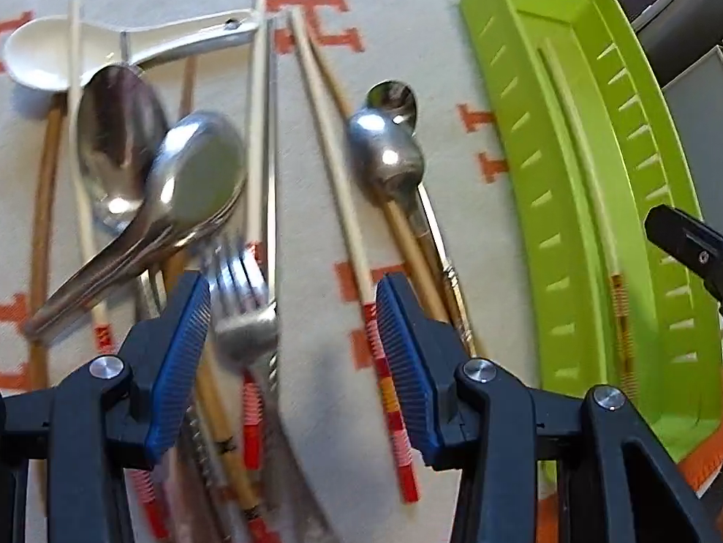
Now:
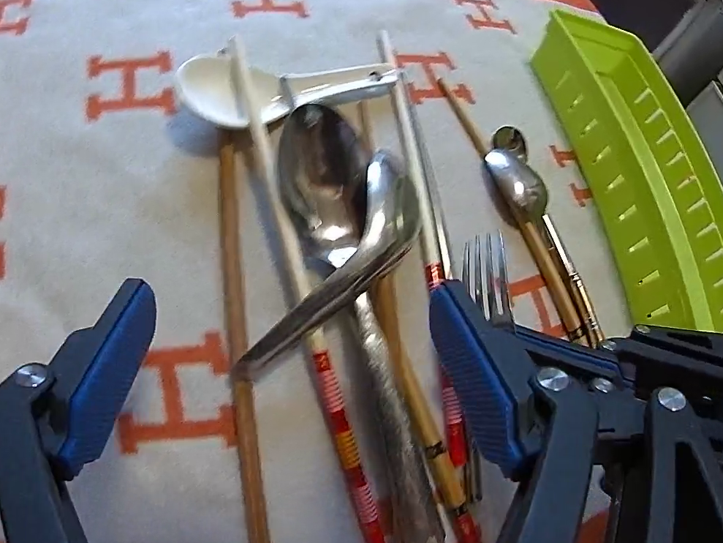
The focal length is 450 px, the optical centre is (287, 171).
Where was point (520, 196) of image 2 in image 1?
[389, 167]
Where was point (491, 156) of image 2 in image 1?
[359, 117]
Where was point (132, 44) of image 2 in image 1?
[3, 6]
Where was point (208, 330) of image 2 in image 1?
[17, 291]
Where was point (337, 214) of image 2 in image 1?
[123, 186]
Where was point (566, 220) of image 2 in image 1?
[460, 199]
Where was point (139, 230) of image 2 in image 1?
out of view
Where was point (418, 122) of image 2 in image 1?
[276, 75]
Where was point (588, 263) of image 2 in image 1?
[479, 255]
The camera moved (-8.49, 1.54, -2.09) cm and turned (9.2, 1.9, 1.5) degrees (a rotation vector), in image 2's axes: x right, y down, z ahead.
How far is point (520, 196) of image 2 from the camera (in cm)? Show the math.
In image 1: (389, 167)
Lens distortion: too large to triangulate
Depth by eye ~ 21.2 cm
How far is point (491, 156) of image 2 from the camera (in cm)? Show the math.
In image 1: (359, 117)
Lens distortion: too large to triangulate
Depth by eye ~ 22.8 cm
